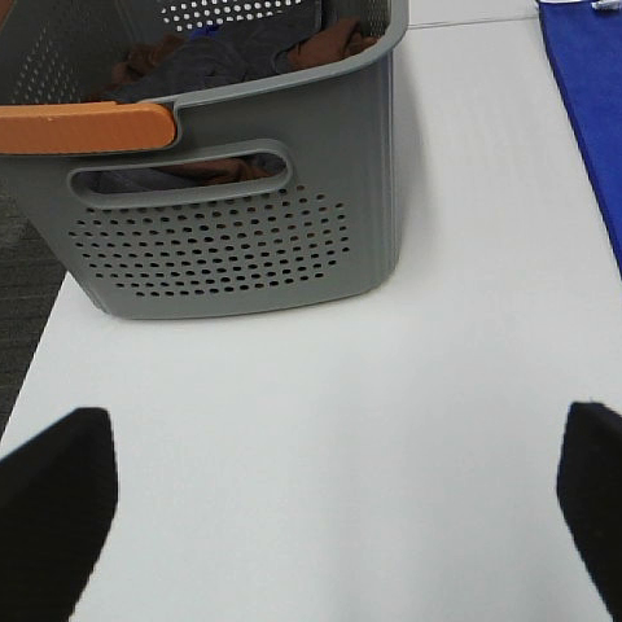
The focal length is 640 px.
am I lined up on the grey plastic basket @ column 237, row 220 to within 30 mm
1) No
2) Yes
1) No

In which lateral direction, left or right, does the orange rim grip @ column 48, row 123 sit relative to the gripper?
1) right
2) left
2) left

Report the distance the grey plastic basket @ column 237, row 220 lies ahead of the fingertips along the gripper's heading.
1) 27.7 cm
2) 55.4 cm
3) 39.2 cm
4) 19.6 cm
1) 27.7 cm

